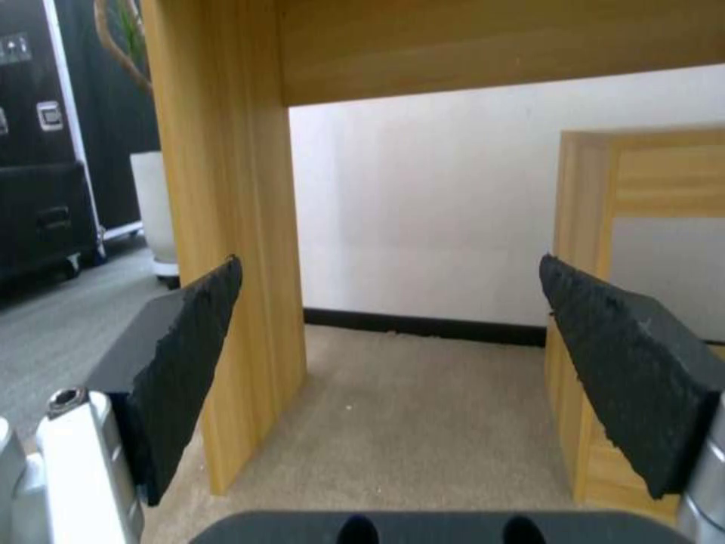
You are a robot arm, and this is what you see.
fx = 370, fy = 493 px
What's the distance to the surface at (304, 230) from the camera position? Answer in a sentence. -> The surface at (304, 230) sits 127.5 centimeters from the camera.
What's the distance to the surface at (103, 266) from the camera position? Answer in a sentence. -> The surface at (103, 266) sits 224.2 centimeters from the camera.
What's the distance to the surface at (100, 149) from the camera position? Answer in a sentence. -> The surface at (100, 149) sits 221.2 centimeters from the camera.
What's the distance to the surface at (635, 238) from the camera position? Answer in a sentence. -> The surface at (635, 238) sits 95.8 centimeters from the camera.
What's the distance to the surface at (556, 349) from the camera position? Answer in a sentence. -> The surface at (556, 349) sits 83.8 centimeters from the camera.
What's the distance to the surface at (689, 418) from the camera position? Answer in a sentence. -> The surface at (689, 418) sits 6.9 centimeters from the camera.
